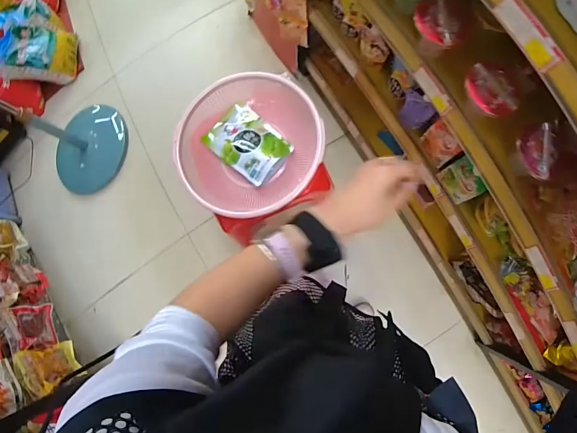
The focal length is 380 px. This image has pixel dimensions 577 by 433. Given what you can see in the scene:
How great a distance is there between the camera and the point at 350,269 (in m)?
1.272

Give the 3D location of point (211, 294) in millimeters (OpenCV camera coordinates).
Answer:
(-75, 73, 359)

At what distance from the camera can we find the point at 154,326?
0.989ft

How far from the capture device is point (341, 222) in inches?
15.76

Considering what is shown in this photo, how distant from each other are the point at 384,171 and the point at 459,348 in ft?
3.557

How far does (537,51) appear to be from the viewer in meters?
0.313

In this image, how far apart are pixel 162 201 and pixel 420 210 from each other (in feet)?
2.948

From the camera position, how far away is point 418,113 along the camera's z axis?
2.495ft

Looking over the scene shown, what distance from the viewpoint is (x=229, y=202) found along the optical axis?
2.836 ft

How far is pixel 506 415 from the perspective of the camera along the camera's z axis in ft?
3.723

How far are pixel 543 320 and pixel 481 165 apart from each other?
0.426m

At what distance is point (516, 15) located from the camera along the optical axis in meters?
0.311

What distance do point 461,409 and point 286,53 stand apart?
1.200 m

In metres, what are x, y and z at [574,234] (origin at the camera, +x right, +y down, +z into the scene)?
(0.435, 0.022, 0.470)

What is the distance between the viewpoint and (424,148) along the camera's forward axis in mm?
816

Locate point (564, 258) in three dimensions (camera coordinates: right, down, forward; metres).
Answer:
(0.440, 0.063, 0.499)
